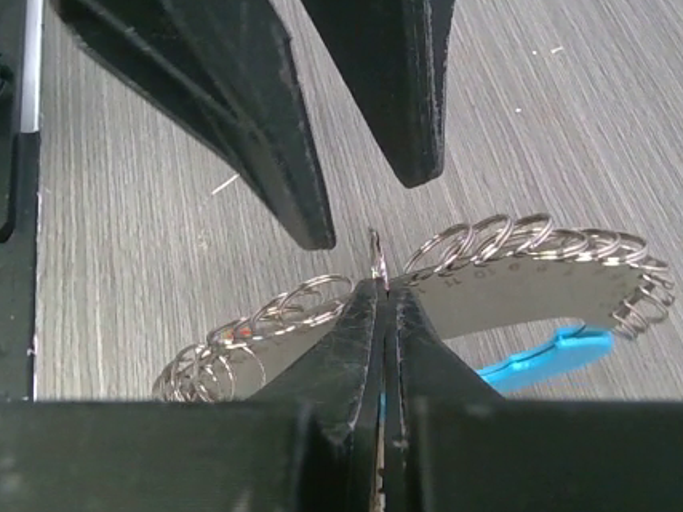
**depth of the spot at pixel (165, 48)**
As far as I can tell, the spot at pixel (165, 48) is 12.8 centimetres from the camera.

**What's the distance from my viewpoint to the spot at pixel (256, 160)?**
The distance between the lens and the spot at pixel (256, 160) is 13.9 centimetres.

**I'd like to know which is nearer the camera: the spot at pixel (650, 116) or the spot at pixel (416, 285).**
Of the spot at pixel (650, 116) and the spot at pixel (416, 285), the camera is closer to the spot at pixel (416, 285).

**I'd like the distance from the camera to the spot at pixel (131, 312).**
The z-distance from the camera to the spot at pixel (131, 312) is 32.0 centimetres.

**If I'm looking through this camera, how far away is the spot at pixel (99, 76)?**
The estimated depth of the spot at pixel (99, 76) from the camera is 38.7 centimetres.

